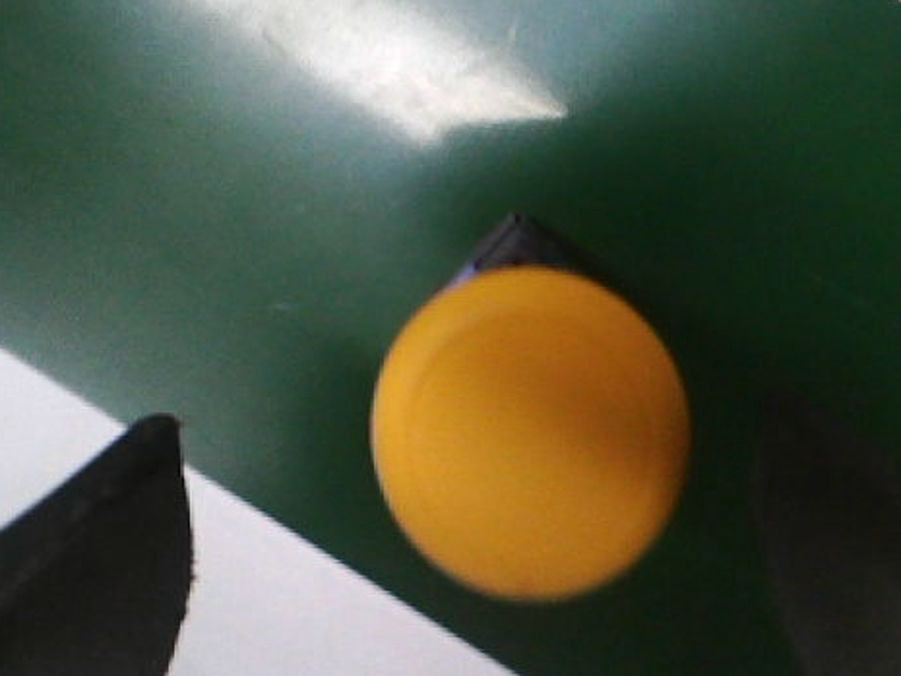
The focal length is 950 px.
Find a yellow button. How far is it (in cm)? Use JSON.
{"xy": [531, 421], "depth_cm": 10.8}
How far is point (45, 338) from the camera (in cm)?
19.2
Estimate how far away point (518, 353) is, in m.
0.11
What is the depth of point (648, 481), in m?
0.11
